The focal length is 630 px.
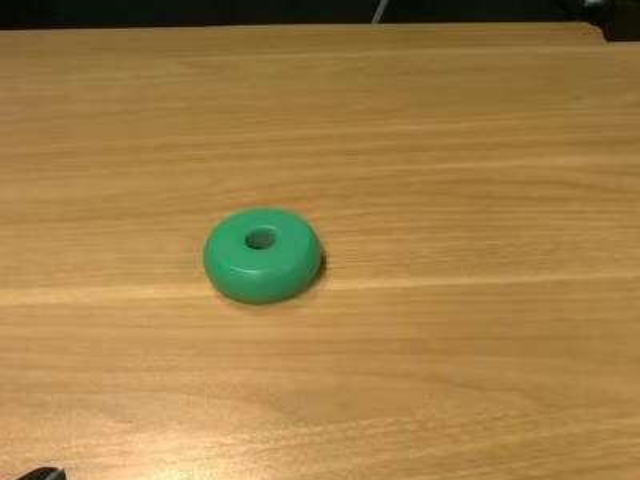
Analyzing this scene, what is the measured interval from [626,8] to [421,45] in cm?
17.8

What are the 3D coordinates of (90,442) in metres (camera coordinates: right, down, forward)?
(-0.090, 0.080, 0.246)

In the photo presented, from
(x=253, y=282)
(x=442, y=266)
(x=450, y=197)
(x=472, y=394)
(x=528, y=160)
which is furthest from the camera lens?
(x=528, y=160)

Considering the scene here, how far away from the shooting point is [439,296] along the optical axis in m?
0.304

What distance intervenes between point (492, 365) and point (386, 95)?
0.264 m

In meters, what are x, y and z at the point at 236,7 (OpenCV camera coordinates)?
(-0.078, -0.217, 0.610)

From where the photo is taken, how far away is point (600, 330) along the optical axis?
282 millimetres

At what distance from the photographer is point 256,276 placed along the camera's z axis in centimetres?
29.5

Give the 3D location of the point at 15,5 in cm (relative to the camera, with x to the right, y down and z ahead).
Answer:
(-28.3, -21.8, 61.9)

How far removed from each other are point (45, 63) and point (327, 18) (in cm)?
25.2

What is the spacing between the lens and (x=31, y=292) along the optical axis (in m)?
0.317

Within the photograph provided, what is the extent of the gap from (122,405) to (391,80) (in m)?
0.333

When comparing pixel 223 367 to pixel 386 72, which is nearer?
pixel 223 367

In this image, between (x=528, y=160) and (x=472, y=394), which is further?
(x=528, y=160)

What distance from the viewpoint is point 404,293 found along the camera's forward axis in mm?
307

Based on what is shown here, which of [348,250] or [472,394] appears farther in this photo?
[348,250]

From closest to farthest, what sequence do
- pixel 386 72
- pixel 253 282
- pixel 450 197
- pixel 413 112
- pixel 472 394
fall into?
pixel 472 394
pixel 253 282
pixel 450 197
pixel 413 112
pixel 386 72

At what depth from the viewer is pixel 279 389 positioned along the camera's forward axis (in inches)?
10.36

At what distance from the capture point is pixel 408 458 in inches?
9.21

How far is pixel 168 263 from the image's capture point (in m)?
0.331

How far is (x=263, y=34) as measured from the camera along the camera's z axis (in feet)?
1.880

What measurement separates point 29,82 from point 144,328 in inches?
11.92

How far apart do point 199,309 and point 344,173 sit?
138 millimetres
